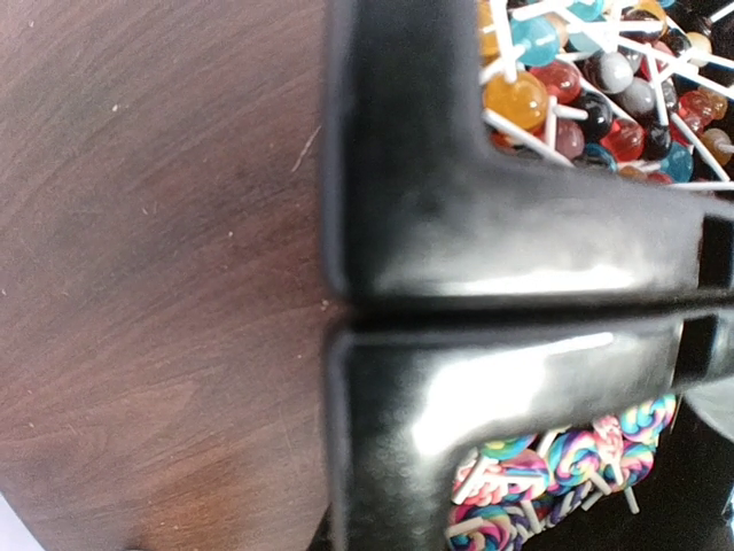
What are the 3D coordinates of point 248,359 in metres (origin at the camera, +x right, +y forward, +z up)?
(-0.057, 0.163, -0.032)

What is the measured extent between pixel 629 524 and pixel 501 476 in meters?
0.08

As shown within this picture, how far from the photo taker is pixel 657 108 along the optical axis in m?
0.11

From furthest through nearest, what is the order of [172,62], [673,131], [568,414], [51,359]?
[51,359] > [172,62] > [673,131] > [568,414]

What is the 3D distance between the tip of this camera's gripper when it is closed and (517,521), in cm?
5.9

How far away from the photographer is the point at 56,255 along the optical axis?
153 millimetres

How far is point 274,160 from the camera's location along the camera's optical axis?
14.9 centimetres

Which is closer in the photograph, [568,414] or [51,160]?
[568,414]

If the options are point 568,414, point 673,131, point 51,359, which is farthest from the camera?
point 51,359

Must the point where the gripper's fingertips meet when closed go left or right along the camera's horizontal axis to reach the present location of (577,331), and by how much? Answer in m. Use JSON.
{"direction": "right", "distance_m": 0.022}

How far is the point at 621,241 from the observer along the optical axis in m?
0.04

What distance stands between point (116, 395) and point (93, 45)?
0.18 meters

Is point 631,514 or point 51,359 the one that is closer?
point 631,514

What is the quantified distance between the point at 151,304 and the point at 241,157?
7.9 centimetres

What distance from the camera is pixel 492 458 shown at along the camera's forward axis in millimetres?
104

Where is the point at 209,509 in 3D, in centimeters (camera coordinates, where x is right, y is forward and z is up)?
(-9.3, 17.6, -12.3)

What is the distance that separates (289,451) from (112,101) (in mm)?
191

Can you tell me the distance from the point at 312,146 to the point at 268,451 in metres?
0.14

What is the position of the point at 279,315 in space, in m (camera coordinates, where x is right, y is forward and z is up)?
(-0.041, 0.160, -0.012)

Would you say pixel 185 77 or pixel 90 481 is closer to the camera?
pixel 185 77

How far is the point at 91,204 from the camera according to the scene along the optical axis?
0.15m

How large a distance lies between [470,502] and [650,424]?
75 mm

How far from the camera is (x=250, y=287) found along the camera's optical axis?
0.16 metres

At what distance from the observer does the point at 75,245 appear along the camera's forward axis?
15.2 centimetres

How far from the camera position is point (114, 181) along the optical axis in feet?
0.49

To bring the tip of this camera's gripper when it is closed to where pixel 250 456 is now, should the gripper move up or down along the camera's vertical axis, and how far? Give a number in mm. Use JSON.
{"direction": "down", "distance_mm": 30}

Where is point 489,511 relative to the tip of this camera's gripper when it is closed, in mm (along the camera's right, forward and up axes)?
(36, 17, -22)
